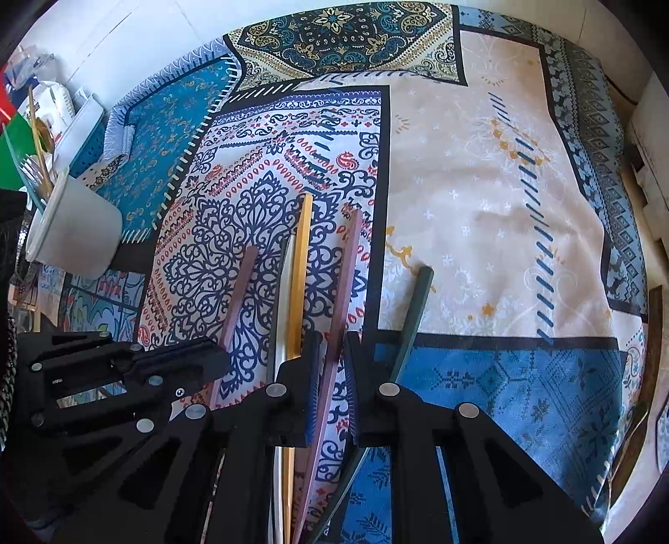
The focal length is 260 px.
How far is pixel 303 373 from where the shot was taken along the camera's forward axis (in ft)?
0.29

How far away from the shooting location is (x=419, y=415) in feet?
0.21

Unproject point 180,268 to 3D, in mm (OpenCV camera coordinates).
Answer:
(-104, -5, 162)

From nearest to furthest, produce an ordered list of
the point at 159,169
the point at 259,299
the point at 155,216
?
the point at 259,299 < the point at 155,216 < the point at 159,169

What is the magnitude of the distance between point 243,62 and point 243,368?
1.042 feet

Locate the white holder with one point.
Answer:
(75, 234)

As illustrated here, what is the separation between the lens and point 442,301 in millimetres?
121

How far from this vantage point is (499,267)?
0.12 metres

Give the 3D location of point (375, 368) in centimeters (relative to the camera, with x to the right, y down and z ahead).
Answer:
(1.8, 3.4, 9.1)

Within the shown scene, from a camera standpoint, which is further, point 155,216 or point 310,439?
point 155,216

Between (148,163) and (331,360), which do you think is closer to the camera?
(331,360)

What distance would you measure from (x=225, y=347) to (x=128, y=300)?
11.4 cm

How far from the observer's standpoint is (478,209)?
0.417 ft

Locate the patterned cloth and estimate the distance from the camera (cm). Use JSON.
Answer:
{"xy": [481, 201], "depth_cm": 12.8}

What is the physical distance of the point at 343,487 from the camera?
10.3 centimetres

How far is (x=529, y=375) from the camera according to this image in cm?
9.8

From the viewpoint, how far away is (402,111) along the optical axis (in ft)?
0.52

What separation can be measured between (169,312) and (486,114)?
0.926ft

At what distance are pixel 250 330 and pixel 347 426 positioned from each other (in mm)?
74
